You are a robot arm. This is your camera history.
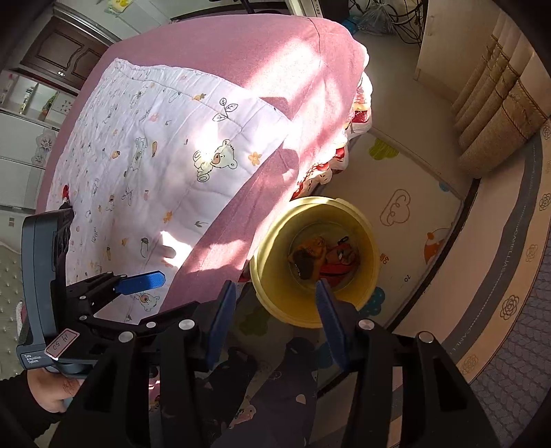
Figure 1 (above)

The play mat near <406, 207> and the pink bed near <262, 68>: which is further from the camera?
The play mat.

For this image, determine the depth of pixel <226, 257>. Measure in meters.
0.344 metres.

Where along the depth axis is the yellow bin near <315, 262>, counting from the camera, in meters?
0.656 metres.

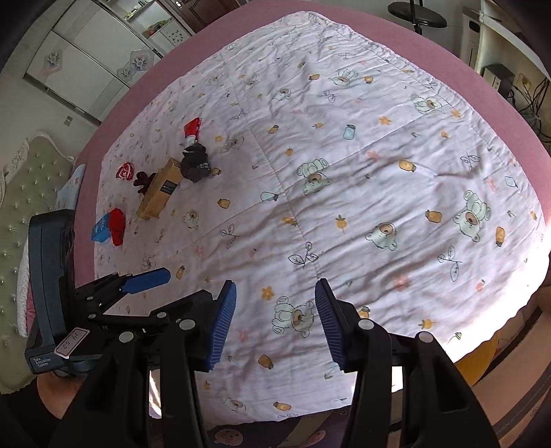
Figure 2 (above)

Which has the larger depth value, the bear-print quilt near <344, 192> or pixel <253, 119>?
Pixel <253, 119>.

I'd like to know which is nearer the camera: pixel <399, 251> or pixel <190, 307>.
Pixel <190, 307>.

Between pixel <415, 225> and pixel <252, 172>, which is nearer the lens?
Pixel <415, 225>.

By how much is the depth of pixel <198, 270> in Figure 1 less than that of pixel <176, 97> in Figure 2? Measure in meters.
0.235 metres.

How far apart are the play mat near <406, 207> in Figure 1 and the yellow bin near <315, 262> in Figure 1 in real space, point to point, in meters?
0.366 metres.

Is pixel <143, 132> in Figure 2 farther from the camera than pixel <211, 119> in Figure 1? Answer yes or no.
Yes.

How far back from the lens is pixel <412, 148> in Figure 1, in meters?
0.609 metres.

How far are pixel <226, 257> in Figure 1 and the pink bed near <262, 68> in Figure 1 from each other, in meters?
0.297 metres.

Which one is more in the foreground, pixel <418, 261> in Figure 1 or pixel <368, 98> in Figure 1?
Pixel <368, 98> in Figure 1.

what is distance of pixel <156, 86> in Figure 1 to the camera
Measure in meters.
0.282 metres.

